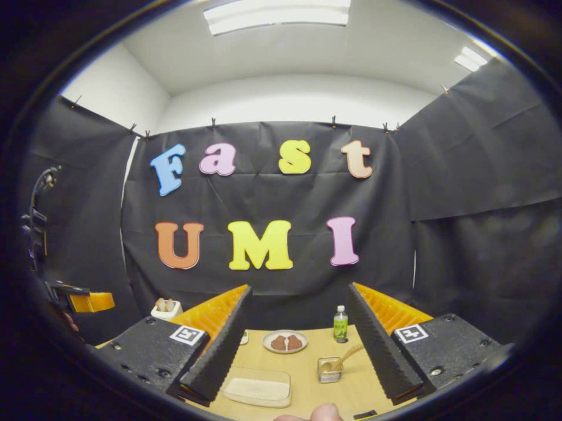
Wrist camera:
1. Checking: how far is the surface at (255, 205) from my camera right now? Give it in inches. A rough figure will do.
41in
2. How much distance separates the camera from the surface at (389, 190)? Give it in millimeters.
1036mm
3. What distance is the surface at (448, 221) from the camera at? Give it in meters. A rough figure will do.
0.68m
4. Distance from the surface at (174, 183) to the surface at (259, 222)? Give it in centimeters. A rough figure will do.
59cm
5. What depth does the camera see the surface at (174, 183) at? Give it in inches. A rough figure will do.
39in
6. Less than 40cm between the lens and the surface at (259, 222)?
nope
